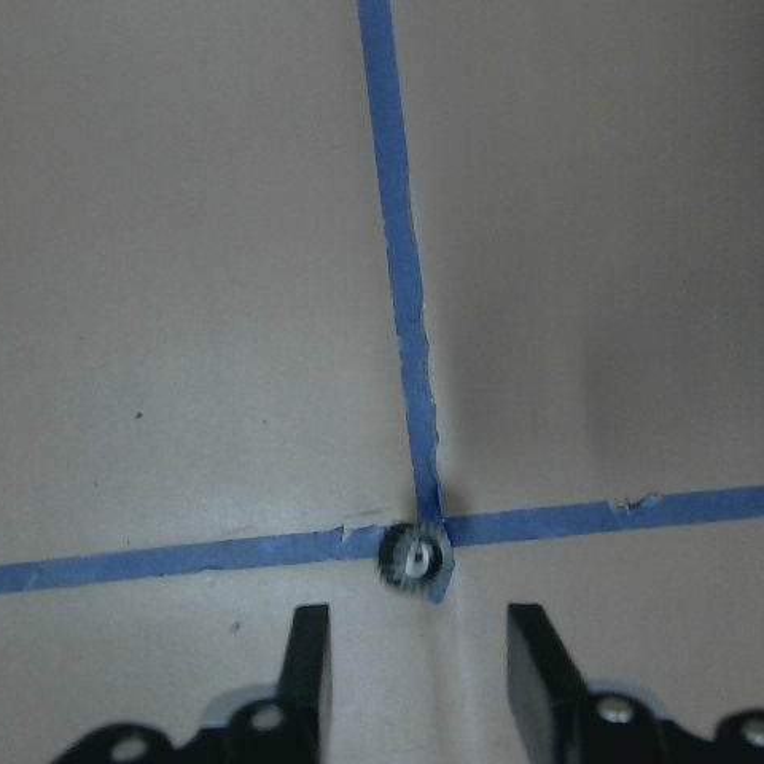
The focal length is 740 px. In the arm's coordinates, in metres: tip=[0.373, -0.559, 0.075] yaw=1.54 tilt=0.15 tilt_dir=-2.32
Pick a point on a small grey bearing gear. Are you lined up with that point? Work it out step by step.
Small grey bearing gear: at (414, 557)
Where the gripper would land: (429, 557)
Offset right in the picture ≈ -0.005 m
Offset up in the picture ≈ 0.000 m
Picture right, in the arm's axes = (cos(yaw), sin(yaw)) = (cos(1.54), sin(1.54)) = (0.031, 1.000)
Picture up, in the arm's axes = (-sin(yaw), cos(yaw)) = (-1.000, 0.031)
Move = offset right * picture right + offset up * picture up = -0.005 * (0.031, 1.000) + 0.000 * (-1.000, 0.031) = (0.000, -0.005) m
Target = tip + move = (0.373, -0.559) + (0.000, -0.005) = (0.373, -0.564) m
Distance to move = sqrt(0.000^2 + (-0.005)^2) = 0.005 m
Lined up (within 0.02 m)? 0.005 < 0.02, so yes
